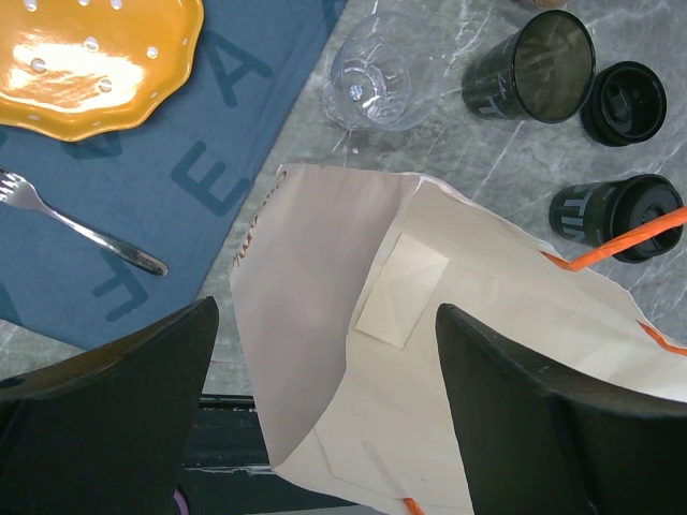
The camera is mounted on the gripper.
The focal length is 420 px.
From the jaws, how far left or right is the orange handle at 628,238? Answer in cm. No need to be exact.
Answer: 10 cm to the right
